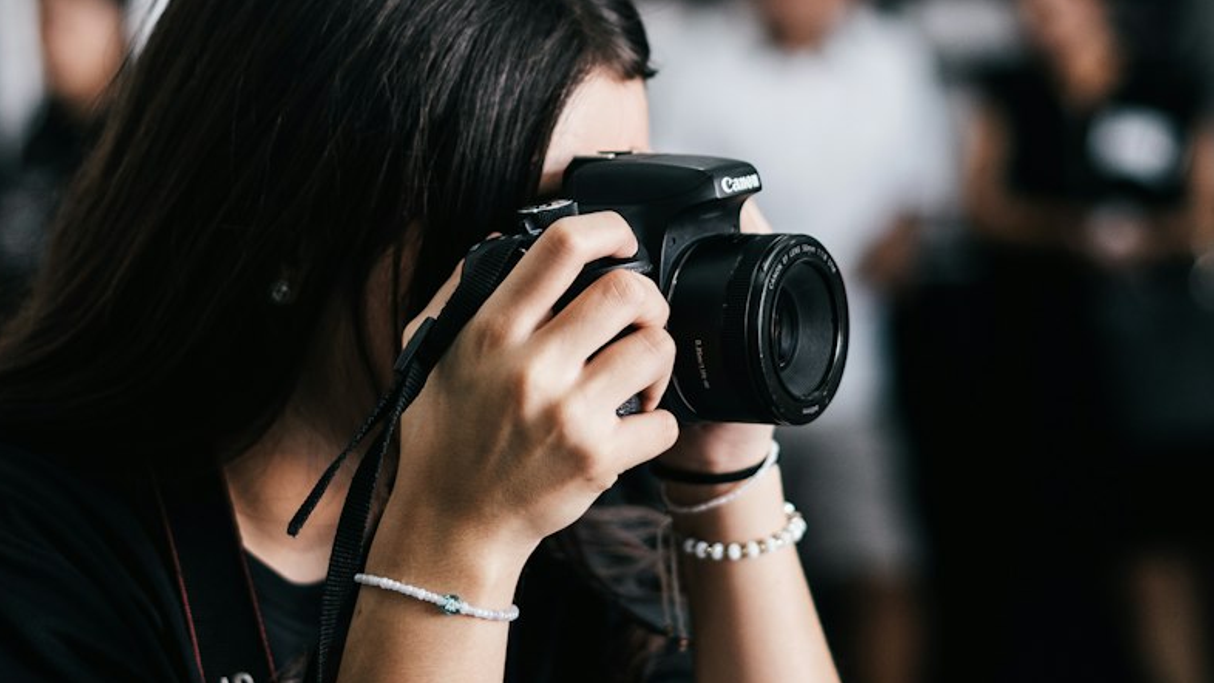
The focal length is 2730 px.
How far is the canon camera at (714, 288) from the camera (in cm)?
95.8
